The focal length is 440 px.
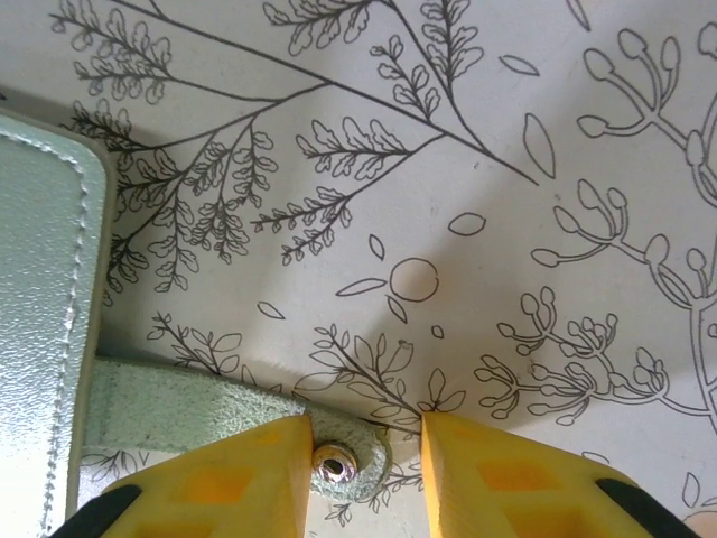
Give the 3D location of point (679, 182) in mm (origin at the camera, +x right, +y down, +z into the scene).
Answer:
(54, -15, 74)

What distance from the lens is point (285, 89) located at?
70 mm

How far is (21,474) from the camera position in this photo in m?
0.088

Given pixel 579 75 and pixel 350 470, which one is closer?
pixel 579 75

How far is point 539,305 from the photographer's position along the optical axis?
0.082 metres

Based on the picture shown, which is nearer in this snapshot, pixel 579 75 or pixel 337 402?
pixel 579 75

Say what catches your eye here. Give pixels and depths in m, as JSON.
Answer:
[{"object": "card holder", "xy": [44, 314], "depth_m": 0.077}]

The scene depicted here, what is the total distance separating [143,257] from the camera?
0.264 ft

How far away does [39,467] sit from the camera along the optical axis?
87mm

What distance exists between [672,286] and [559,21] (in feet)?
0.169

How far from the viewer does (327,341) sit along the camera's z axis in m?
0.086

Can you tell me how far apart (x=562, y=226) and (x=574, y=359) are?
28 millimetres

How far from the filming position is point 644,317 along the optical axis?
0.083 metres

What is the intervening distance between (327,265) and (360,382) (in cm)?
2.6

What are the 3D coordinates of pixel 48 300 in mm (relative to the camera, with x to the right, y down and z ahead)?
(-55, 6, 76)

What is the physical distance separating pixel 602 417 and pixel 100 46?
0.115 m

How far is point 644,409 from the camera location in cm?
9.0
